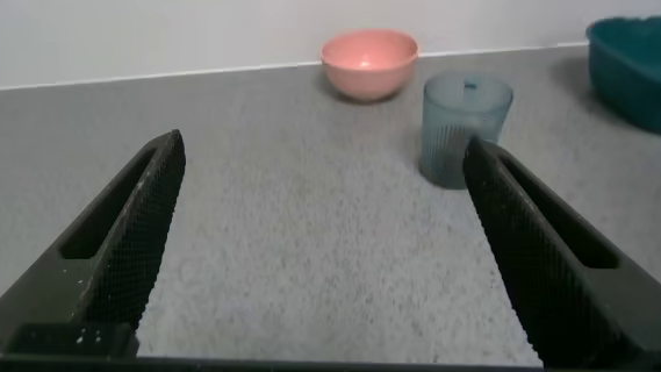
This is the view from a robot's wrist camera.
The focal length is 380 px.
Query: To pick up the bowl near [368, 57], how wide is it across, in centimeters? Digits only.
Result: 13.9
